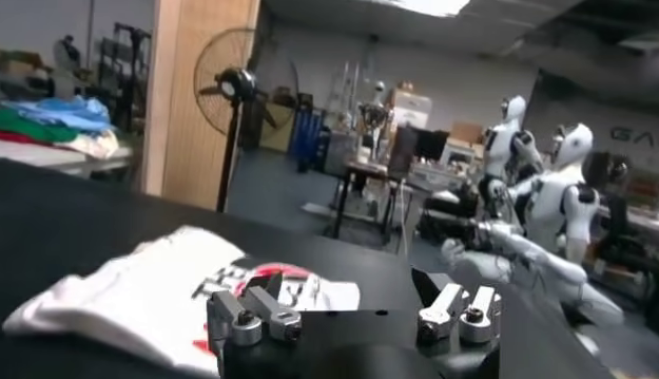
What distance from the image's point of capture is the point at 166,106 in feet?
4.610

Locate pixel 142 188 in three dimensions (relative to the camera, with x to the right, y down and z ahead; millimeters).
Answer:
(-667, -3, 1239)

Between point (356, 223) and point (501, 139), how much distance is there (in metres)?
1.755

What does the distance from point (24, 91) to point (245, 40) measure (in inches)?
67.70

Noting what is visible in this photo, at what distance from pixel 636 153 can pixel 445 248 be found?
634.3 centimetres

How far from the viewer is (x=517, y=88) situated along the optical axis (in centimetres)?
693.0

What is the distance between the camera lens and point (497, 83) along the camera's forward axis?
22.715ft

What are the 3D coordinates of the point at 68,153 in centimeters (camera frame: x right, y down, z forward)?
(-73.5, -10.0, 97.2)

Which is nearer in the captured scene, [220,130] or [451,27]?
[220,130]

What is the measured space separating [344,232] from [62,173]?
9.288 ft

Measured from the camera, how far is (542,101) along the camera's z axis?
261.42 inches

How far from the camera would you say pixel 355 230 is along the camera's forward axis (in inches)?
141.59

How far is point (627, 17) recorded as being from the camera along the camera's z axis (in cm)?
465.2

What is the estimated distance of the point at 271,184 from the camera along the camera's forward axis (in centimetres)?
477.2

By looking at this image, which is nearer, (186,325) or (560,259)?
(186,325)

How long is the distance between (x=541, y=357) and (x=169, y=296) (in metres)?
0.485

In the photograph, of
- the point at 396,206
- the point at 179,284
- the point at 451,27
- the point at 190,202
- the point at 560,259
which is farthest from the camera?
the point at 451,27

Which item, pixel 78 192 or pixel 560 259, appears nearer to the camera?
pixel 78 192

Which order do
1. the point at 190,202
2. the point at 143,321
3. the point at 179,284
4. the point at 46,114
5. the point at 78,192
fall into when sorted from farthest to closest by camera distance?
1. the point at 190,202
2. the point at 46,114
3. the point at 78,192
4. the point at 179,284
5. the point at 143,321

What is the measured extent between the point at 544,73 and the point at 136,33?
6877 millimetres

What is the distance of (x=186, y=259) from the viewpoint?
18.12 inches

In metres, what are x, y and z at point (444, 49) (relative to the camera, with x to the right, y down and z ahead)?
(2.264, -2.757, 6.840)

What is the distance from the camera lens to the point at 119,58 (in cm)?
452.5
